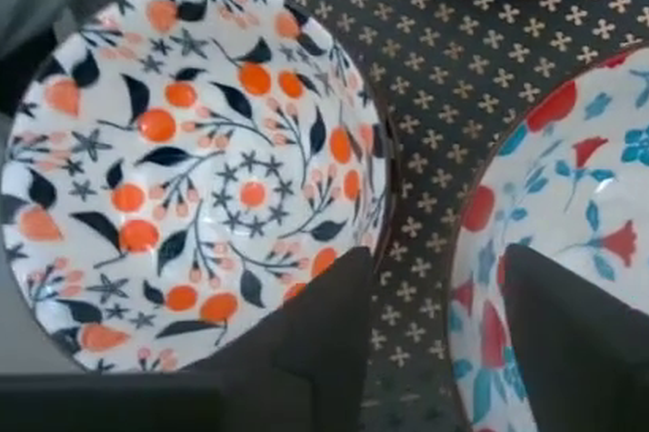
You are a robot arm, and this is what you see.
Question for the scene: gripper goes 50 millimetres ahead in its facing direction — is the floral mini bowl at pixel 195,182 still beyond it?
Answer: yep
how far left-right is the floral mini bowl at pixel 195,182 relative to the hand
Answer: 0.086 metres left
